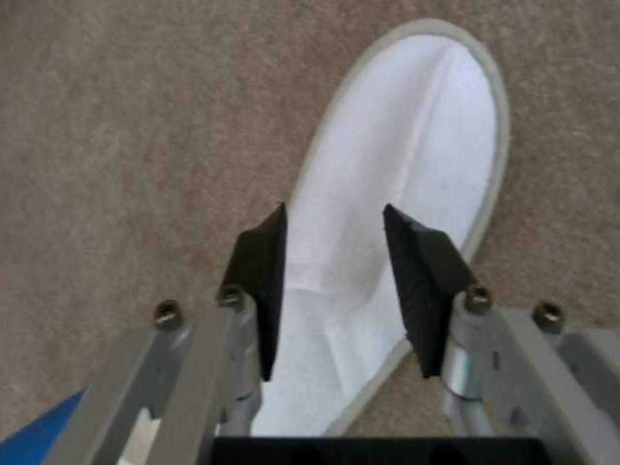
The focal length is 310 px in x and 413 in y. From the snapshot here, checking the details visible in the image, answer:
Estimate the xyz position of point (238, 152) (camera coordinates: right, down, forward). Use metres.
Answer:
(-0.064, -0.052, 0.280)

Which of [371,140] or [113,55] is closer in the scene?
[371,140]

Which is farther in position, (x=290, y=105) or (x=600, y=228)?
(x=290, y=105)

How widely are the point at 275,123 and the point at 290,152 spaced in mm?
26

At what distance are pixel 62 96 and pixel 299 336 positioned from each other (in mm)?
390

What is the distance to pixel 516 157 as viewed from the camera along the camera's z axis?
199mm

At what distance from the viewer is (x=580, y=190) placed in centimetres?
18.5

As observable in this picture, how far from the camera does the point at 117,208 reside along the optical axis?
0.32m

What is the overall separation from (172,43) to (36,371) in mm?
290

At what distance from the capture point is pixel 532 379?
2.36 inches

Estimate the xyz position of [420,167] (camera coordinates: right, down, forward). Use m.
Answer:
(0.067, -0.029, 0.192)

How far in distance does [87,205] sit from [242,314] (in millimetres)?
338

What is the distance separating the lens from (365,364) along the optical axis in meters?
0.20

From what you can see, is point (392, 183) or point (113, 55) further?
point (113, 55)

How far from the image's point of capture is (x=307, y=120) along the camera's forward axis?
0.26m

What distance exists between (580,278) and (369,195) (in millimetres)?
125

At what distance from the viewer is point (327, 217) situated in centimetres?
21.2

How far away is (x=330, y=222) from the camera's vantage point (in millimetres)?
211

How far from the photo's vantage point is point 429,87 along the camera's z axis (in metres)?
0.20

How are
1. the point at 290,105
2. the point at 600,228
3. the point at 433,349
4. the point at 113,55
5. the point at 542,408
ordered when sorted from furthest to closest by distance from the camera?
the point at 113,55
the point at 290,105
the point at 600,228
the point at 433,349
the point at 542,408

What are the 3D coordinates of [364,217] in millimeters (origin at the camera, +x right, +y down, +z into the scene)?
(34, -6, 202)

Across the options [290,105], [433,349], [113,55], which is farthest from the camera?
[113,55]

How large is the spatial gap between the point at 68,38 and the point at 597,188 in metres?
0.55
